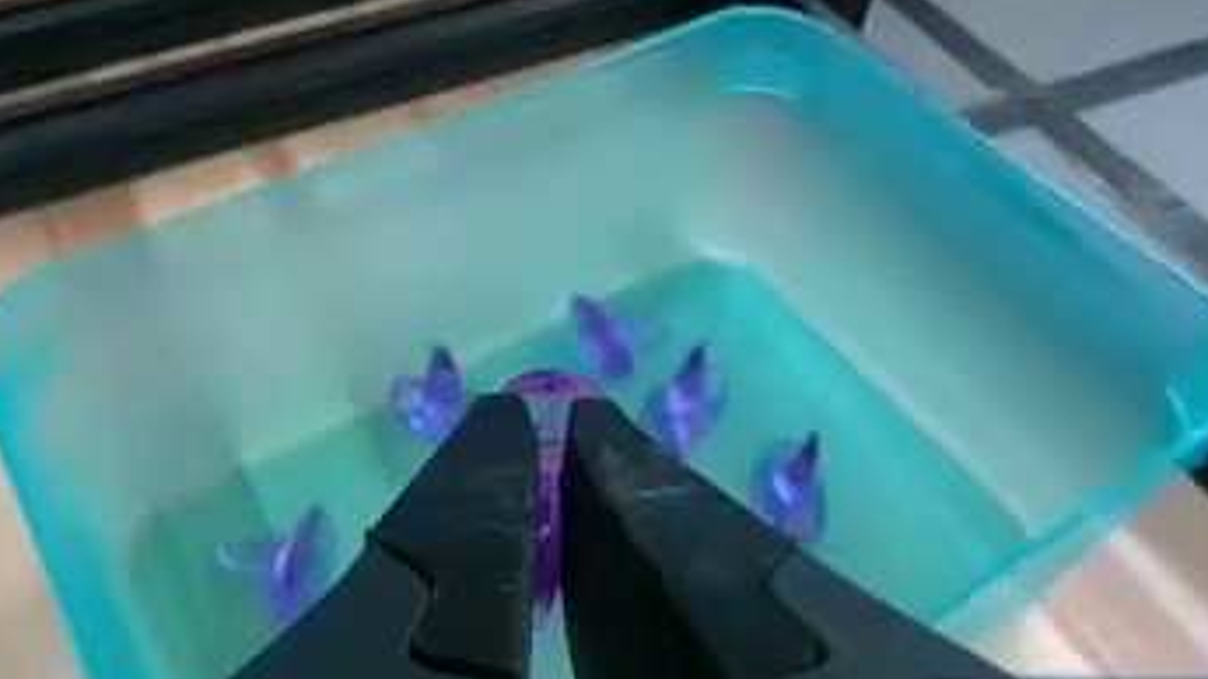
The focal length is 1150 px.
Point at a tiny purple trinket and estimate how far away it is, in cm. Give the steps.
Location: (292, 561)
Opposite edges: (260, 580), (327, 518)
Size in pixels = √((327 − 260)² + (580 − 518)²) = 91 px
True size ≈ 1.8 cm
Distance from the camera = focal length × true size ÷ size in pixels = 1150 × 1.8 ÷ 91 = 22.7 cm
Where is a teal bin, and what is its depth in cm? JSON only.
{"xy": [726, 183], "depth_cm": 28.3}
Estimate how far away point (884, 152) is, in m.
0.245
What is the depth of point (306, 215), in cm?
22.3
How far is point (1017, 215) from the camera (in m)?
0.218
